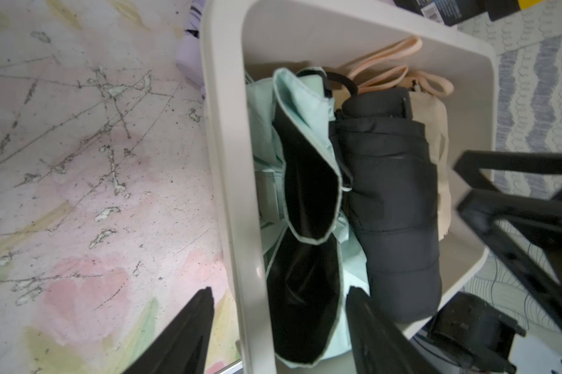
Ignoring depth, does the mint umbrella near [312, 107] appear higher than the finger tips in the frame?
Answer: yes
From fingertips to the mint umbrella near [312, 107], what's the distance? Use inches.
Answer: 3.2 in
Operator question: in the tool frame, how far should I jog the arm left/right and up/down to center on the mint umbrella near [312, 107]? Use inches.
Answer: right: 0.6 in and up: 2.9 in
